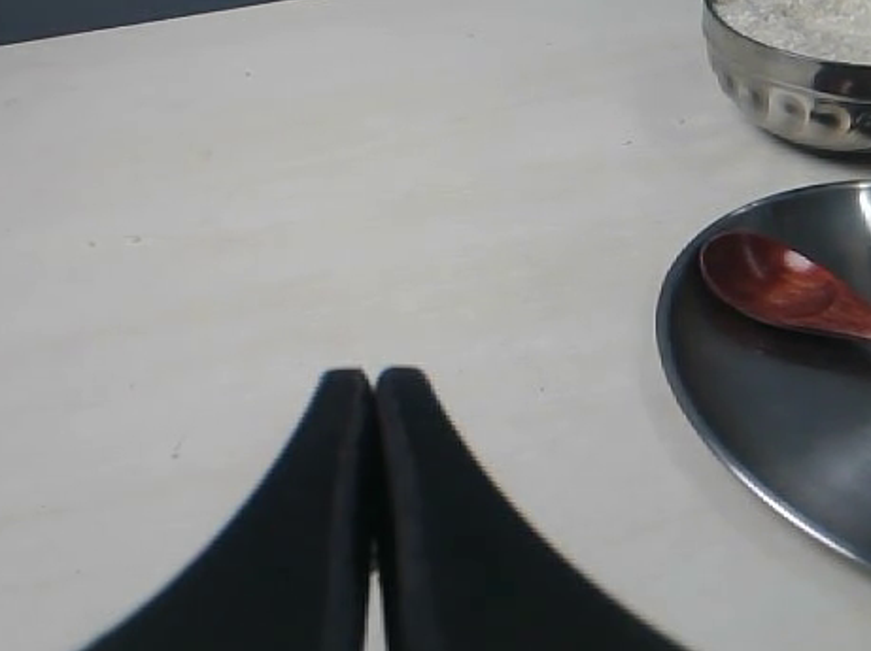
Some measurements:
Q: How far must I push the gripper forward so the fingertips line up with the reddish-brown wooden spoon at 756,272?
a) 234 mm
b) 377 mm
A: a) 234 mm
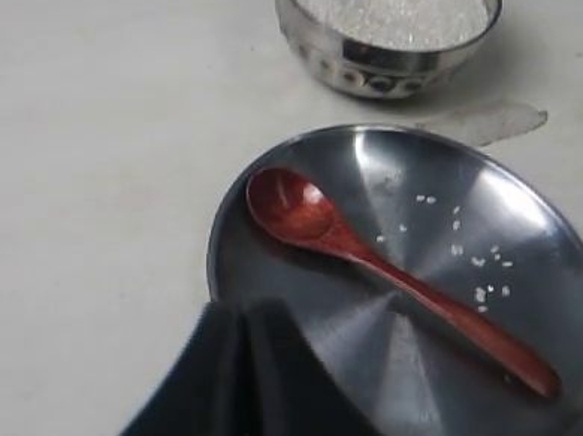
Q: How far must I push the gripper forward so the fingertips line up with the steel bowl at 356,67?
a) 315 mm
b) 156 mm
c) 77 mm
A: a) 315 mm
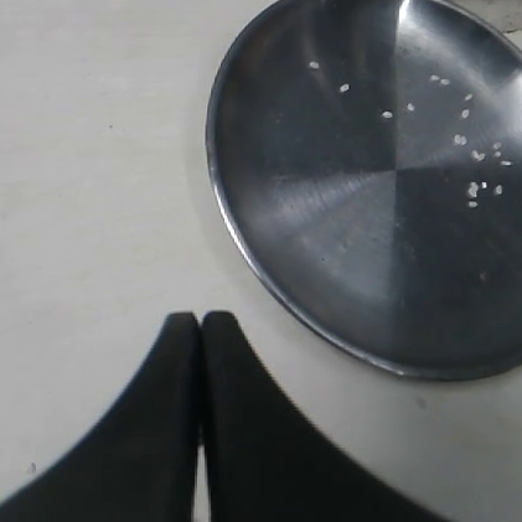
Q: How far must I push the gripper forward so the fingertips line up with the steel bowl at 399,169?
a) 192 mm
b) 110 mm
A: a) 192 mm
